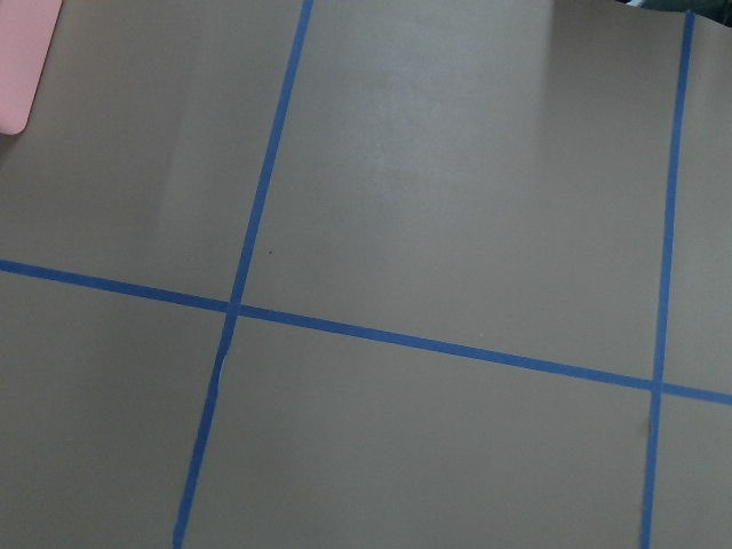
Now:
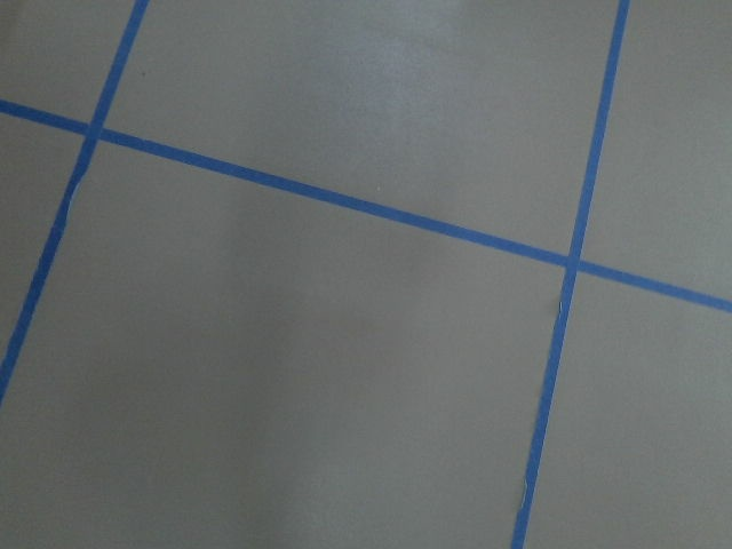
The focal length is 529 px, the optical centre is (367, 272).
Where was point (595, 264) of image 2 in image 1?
[677, 386]
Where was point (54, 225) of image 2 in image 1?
[207, 396]
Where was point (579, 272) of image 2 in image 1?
[663, 394]
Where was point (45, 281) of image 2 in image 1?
[204, 448]
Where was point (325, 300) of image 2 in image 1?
[444, 441]
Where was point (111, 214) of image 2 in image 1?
[255, 381]
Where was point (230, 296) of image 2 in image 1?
[363, 446]
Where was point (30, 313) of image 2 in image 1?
[194, 478]
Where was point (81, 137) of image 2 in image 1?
[223, 315]
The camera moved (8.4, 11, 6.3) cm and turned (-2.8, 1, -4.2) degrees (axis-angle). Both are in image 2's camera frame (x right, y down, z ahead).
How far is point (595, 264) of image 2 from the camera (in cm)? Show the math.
Same point in image 1: (677, 386)
Lens distortion: small
Without the rotation = (677, 386) rotated by (2.8, -1, 4.2) degrees = (654, 380)
Parallax in y = 380 - 264 = 116 px
Pixels from centre = 380 - 272 = 108 px
Depth = (focal length * move down - pixels from centre * move ahead) / parallax = (529 * 11 - 108 * 6.3) / 116 = (5819 - 680.4) / 116 = 5138.6 / 116 = 44.3 cm
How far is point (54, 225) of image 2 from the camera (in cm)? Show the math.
Same point in image 1: (207, 396)
Lens distortion: small
Without the rotation = (207, 396) rotated by (2.8, -1, 4.2) degrees = (191, 357)
Parallax in x = 191 - 54 = 137 px
Pixels from centre = 191 - 367 = -176 px
Depth = (focal length * move right - pixels from centre * move ahead) / parallax = (529 * 8.4 - (-176) * 6.3) / 137 = (4443.6 - (-1108.8)) / 137 = 5552.4 / 137 = 40.5 cm
